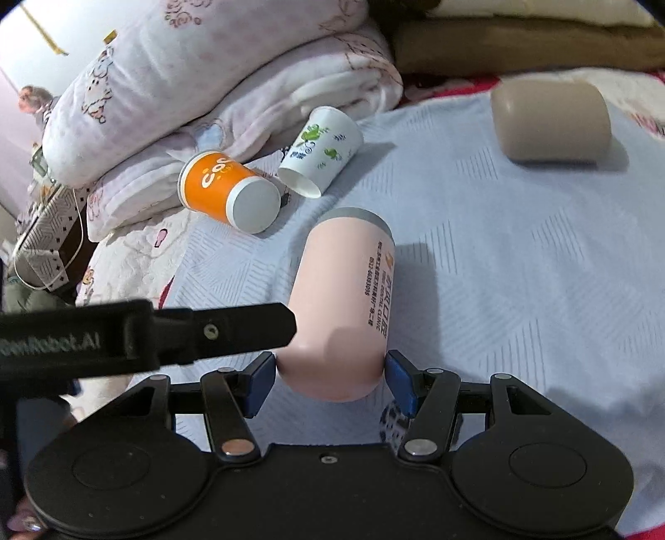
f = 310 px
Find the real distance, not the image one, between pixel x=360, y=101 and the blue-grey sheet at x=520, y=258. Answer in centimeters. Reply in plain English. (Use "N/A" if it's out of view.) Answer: The estimated distance from the blue-grey sheet at x=520, y=258 to pixel x=360, y=101 is 28.1 cm.
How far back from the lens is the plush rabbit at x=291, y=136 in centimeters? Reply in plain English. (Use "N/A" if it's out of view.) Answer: N/A
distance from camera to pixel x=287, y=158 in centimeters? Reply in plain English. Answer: The depth at pixel x=287, y=158 is 28.2 cm.
